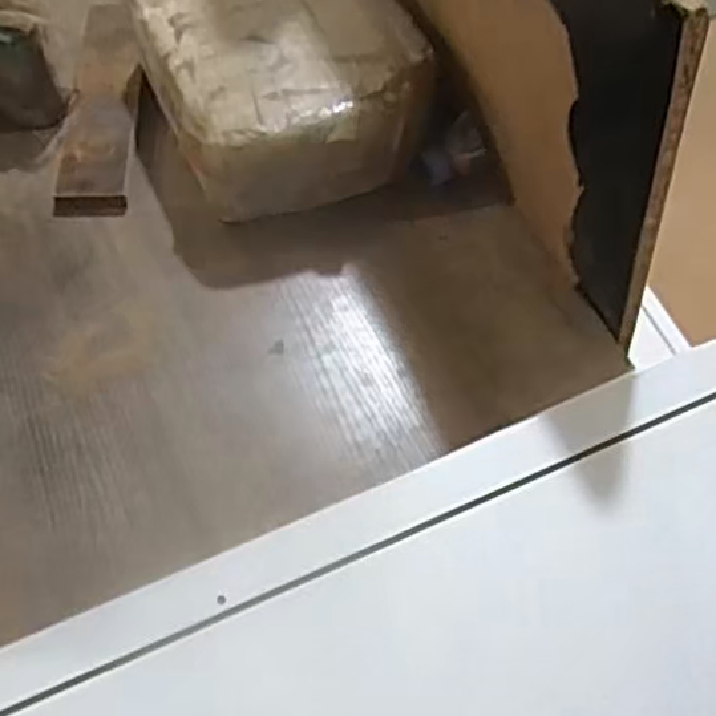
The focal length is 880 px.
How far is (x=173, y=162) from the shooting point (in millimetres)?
761

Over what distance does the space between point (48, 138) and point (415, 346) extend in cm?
38.3

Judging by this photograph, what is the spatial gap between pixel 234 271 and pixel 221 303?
3.3 centimetres

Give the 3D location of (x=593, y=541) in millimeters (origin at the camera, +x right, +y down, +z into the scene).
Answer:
(128, 101, 491)

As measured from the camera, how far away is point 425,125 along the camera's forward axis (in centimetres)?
74.6

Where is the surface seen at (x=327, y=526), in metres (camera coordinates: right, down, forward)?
(-0.018, 0.096, 0.502)

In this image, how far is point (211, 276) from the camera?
71.1 centimetres

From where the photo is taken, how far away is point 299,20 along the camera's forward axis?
2.401ft

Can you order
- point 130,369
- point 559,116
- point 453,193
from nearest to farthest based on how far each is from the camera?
point 559,116
point 130,369
point 453,193

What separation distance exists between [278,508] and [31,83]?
43.8 cm

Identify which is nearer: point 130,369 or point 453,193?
point 130,369

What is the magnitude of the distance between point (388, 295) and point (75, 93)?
1.159 ft

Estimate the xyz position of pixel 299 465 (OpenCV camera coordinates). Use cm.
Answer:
(-4.1, 7.6, 61.9)

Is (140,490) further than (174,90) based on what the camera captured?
No

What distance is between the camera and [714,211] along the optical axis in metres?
2.138

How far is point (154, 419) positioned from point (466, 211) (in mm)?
316

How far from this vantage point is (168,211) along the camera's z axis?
2.429 feet

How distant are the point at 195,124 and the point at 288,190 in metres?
0.089

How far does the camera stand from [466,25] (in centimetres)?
66.2

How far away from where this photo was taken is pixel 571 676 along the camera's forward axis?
467mm

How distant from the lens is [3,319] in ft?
2.233

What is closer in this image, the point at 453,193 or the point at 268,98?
the point at 268,98

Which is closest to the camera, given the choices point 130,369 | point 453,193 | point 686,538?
point 686,538
